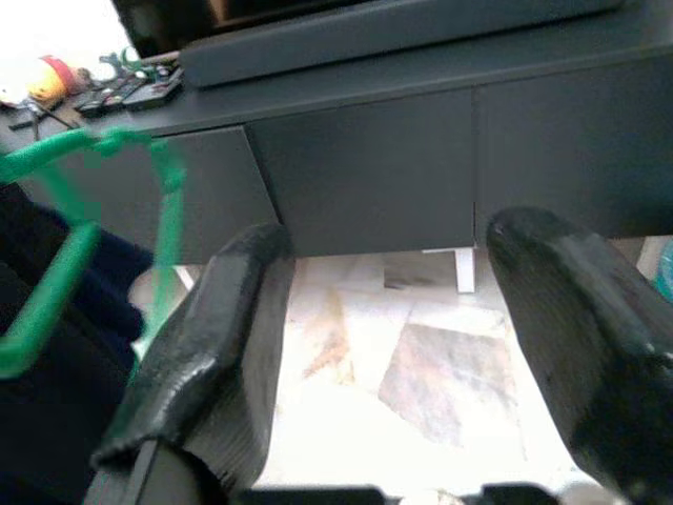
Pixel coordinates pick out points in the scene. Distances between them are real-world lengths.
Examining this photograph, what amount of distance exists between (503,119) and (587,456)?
56.4cm

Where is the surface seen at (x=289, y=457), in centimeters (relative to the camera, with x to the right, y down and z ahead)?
(-8.9, 36.6, 72.2)

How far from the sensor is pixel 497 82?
0.532m

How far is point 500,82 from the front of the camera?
0.532 meters

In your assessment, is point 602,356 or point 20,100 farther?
point 20,100

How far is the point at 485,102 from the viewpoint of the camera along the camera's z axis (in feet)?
1.811

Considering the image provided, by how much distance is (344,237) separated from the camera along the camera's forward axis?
770mm

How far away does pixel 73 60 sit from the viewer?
1.035 metres

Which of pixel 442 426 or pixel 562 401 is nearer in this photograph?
pixel 562 401

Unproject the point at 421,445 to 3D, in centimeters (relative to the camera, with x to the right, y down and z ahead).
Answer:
(13.1, 32.6, 68.3)

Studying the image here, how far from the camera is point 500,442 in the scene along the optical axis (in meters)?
0.656

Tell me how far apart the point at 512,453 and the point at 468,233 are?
35.1 cm

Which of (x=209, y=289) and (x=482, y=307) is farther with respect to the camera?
(x=482, y=307)

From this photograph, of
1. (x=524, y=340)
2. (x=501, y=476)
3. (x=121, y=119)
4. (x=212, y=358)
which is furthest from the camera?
(x=121, y=119)

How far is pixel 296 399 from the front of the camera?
2.658 feet

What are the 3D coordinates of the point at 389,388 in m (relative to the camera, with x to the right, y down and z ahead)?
(0.089, 0.261, 0.767)

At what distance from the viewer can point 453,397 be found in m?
0.729

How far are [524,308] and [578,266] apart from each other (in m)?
0.020

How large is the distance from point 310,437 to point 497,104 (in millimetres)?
622

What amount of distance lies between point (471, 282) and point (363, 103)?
445 millimetres

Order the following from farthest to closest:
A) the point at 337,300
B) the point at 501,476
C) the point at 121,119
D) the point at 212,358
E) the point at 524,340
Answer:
the point at 337,300, the point at 121,119, the point at 501,476, the point at 524,340, the point at 212,358

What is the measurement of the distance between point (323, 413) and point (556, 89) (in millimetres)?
641

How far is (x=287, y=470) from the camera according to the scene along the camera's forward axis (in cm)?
70.7
